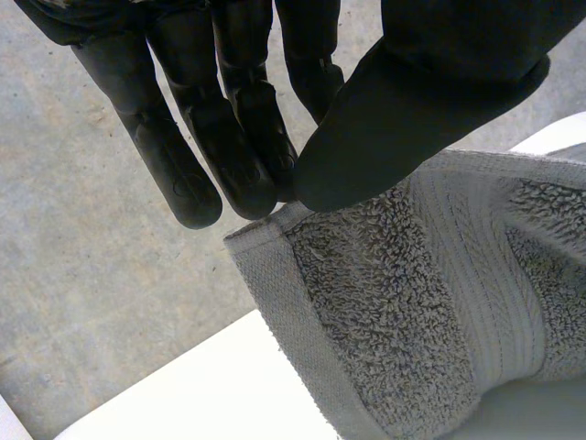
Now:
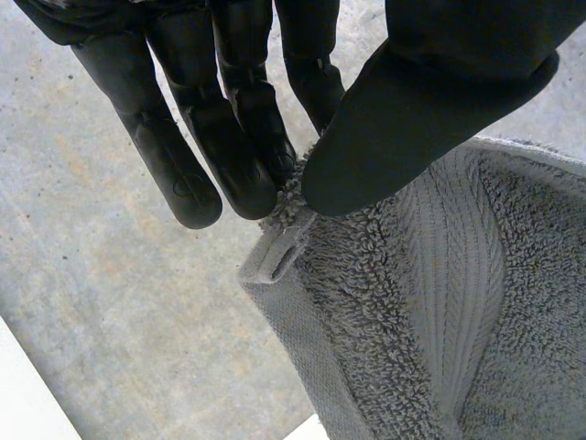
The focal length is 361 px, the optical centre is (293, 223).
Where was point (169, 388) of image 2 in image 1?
[66, 291]
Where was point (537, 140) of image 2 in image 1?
hidden
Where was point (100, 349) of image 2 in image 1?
out of view
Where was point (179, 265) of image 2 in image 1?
[88, 162]
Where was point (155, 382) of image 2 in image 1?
[50, 284]
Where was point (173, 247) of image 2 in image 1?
[82, 142]
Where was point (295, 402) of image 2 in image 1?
[202, 318]
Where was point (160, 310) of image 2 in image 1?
[61, 208]
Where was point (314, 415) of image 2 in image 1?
[220, 332]
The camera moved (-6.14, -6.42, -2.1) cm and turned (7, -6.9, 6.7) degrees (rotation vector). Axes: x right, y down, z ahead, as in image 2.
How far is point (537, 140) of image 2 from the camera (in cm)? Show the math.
Same point in image 1: hidden, so can't triangulate
Depth by eye ≈ 78.9 cm
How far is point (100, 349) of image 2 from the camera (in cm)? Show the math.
Same point in image 1: out of view, so can't triangulate
Depth by eye ≈ 59.4 cm
